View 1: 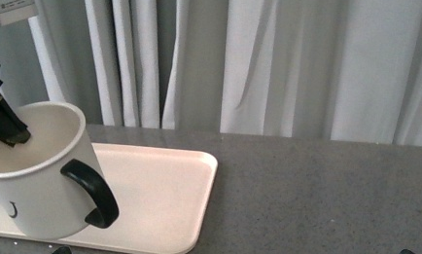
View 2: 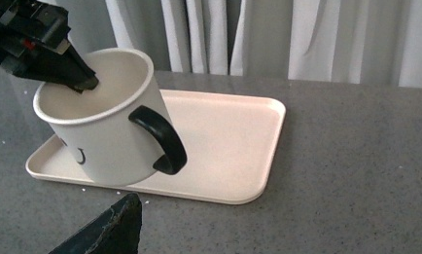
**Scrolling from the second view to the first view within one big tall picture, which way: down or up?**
up

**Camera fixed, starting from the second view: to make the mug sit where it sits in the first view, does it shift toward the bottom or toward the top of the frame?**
toward the bottom

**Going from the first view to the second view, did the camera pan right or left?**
left

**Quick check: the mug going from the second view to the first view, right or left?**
left

